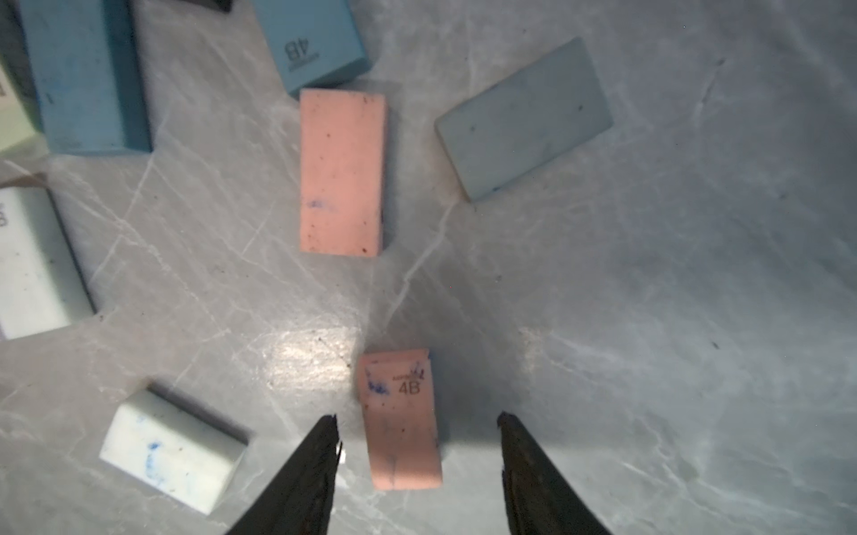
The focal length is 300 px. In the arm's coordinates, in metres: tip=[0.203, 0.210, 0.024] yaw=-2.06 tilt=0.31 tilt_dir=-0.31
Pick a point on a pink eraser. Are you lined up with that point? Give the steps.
Pink eraser: at (403, 431)
Where the gripper would land: (422, 420)
Error right in the image ≈ -0.007 m
Error up in the image ≈ -0.004 m
Image right, in the arm's axes = (cos(yaw), sin(yaw)) = (cos(-2.06), sin(-2.06)) = (-0.470, -0.883)
Image up, in the arm's axes = (-sin(yaw), cos(yaw)) = (0.883, -0.470)
Move = error right × image right + error up × image up = -0.007 × (-0.470, -0.883) + (-0.004) × (0.883, -0.470) = (0.000, 0.008) m
New position = tip + move = (0.203, 0.210) + (0.000, 0.008) = (0.203, 0.218) m
Length of the move = √(0.000² + 0.008²) = 0.008 m
Lined up (within 0.02 m)? 0.008 < 0.02, so yes
